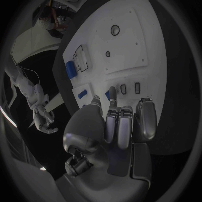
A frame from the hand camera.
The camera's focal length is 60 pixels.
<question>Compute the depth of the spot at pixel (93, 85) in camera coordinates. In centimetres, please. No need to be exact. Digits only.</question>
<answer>21</answer>
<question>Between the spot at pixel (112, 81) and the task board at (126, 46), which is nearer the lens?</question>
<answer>task board at (126, 46)</answer>
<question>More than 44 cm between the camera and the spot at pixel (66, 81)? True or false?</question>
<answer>false</answer>
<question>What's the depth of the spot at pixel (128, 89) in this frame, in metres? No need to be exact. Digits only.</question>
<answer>0.14</answer>
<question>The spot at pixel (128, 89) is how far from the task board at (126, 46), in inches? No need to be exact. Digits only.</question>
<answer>3</answer>
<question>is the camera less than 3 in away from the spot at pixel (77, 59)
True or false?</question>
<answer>false</answer>
